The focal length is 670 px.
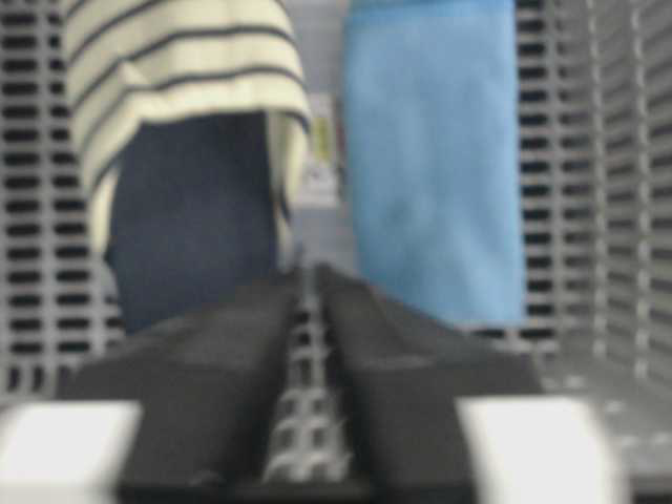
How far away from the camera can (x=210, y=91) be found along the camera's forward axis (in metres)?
0.256

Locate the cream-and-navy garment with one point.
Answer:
(194, 210)

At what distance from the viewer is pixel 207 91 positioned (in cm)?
25.6

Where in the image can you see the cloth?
(437, 159)
